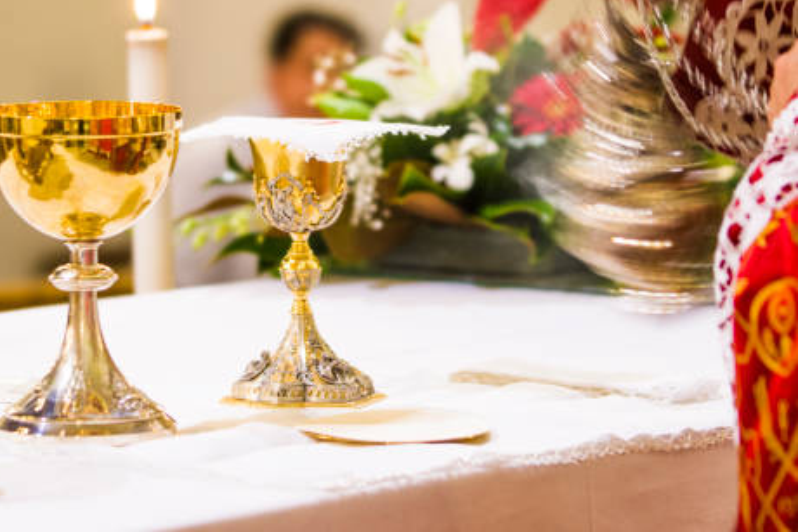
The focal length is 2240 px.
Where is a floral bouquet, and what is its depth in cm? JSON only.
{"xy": [434, 170], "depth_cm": 205.9}
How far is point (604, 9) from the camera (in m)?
1.805
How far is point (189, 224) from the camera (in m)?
2.195
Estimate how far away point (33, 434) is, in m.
1.411
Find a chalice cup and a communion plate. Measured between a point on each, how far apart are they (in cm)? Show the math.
Chalice cup: pixel (82, 212), depth ≈ 142.4 cm
Communion plate: pixel (396, 427), depth ≈ 142.8 cm
Difference across the image ≈ 24.3 cm
Depth difference = 142.8 - 142.4 = 0.4 cm
Distance = √(difference across the image² + depth difference²) = √(24.3² + 0.4²) = 24.3 cm
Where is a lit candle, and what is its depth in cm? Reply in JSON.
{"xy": [148, 90], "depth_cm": 185.1}
